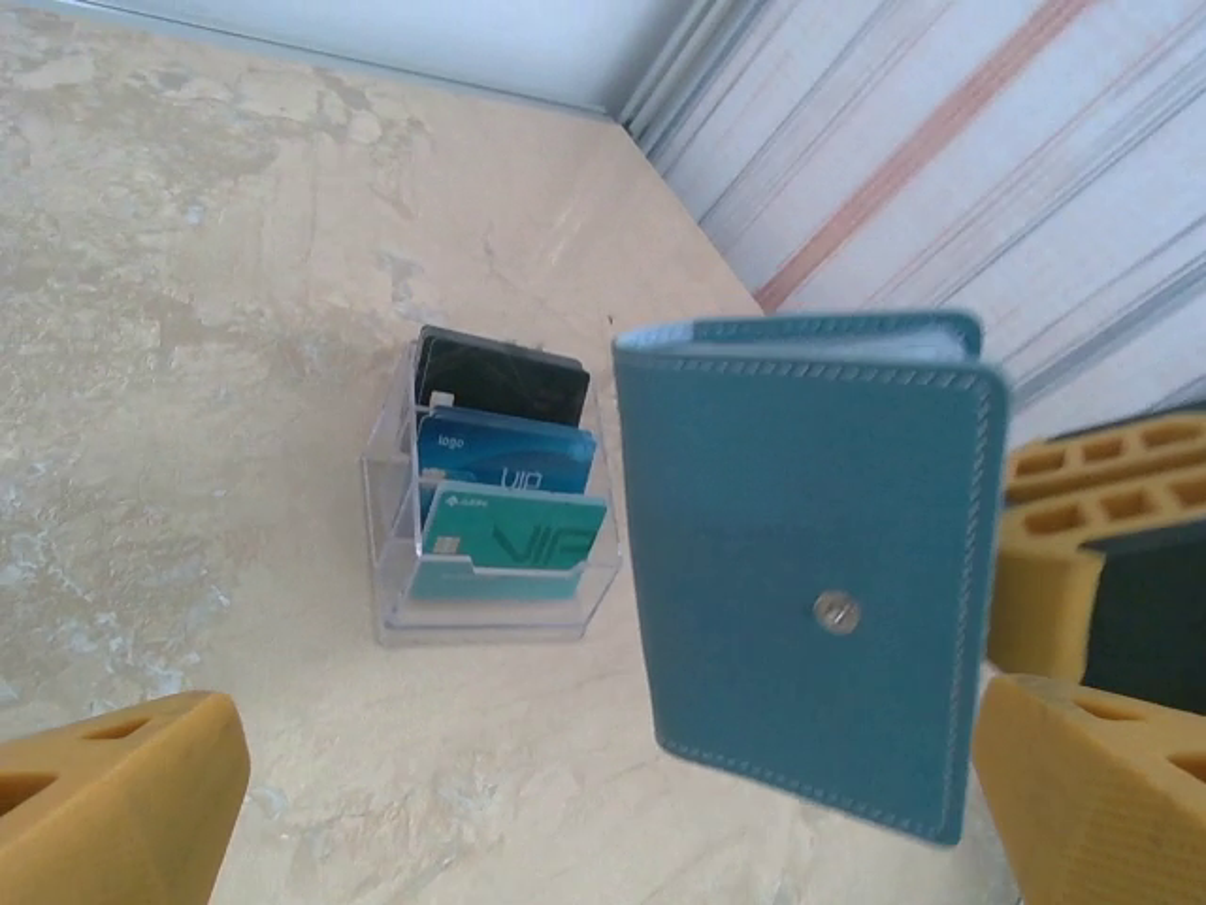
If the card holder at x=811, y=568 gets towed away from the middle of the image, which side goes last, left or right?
Left
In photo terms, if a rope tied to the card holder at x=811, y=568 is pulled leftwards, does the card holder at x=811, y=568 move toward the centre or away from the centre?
Toward the centre
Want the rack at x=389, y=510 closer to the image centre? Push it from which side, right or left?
Left
